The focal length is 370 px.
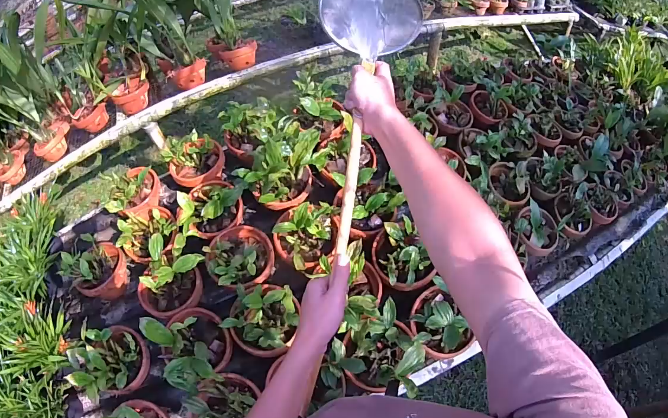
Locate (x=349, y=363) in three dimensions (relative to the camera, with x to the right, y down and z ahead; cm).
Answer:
(3.7, 31.4, 70.0)

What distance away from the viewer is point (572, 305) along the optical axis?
148.3cm

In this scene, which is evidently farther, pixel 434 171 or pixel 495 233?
pixel 434 171

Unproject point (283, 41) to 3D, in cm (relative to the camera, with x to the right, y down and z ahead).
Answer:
(-38.0, -142.4, 282.9)

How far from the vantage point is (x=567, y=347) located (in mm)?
245

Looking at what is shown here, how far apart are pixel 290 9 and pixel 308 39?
0.476 m

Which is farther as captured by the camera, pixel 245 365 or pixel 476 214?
pixel 245 365

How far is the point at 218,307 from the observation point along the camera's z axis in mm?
937

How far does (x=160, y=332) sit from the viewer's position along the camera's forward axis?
666 millimetres

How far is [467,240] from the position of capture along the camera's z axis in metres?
0.385

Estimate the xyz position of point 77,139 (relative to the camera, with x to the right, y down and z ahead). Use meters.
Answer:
(-1.624, -0.529, 1.909)

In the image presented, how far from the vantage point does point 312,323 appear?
0.476m

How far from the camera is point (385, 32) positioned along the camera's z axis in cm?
66.4

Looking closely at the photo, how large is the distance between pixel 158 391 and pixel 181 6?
148.0 cm

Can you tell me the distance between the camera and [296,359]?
444 mm

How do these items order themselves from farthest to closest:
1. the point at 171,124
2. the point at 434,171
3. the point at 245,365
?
the point at 171,124 > the point at 245,365 > the point at 434,171

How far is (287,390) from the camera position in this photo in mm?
420

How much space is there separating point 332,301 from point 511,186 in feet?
2.537

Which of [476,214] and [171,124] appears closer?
[476,214]

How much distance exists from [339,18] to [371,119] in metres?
0.287

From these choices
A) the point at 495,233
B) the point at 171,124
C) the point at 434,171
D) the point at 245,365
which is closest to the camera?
the point at 495,233

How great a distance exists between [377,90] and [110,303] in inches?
37.17

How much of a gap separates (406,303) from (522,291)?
55.5 centimetres
